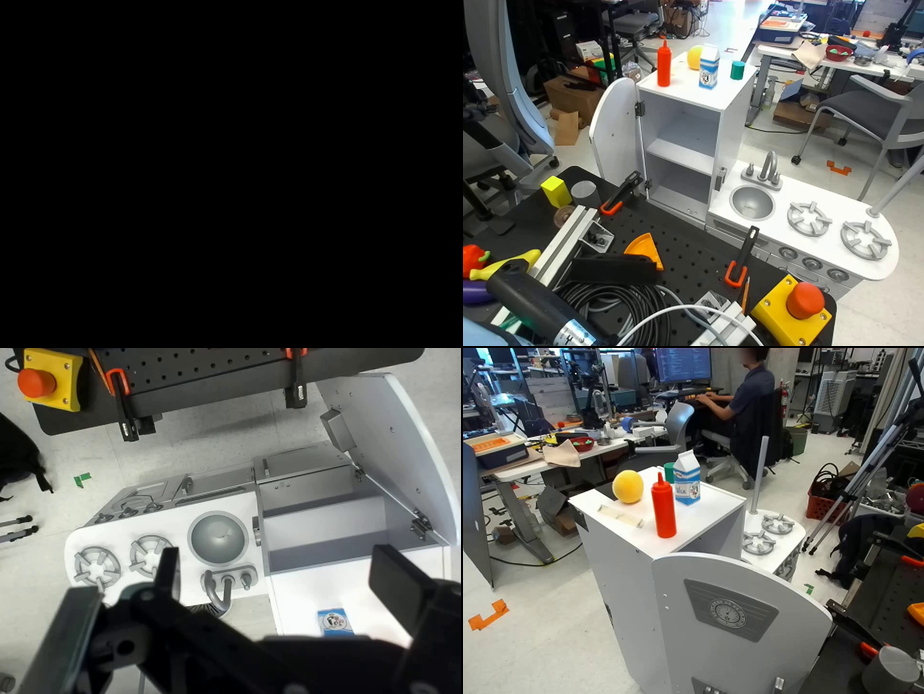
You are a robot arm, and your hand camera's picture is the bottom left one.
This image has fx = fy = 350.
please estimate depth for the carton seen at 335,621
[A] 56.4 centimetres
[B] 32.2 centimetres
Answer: A
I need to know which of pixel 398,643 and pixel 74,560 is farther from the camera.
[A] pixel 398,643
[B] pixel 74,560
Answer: B
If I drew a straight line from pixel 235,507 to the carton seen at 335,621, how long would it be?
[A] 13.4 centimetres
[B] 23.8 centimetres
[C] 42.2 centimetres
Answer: C
